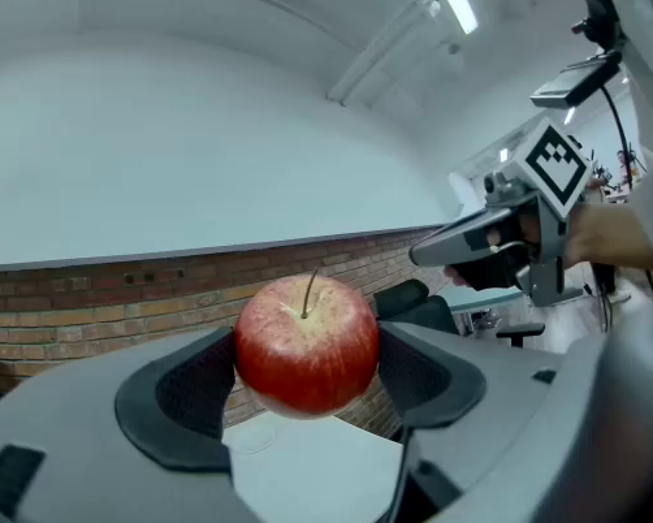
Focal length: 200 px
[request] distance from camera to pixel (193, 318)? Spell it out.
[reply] Sixty-two centimetres
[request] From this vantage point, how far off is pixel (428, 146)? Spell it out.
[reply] Two hundred sixty centimetres
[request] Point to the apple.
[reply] (307, 345)
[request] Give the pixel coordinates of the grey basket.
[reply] No grey basket visible
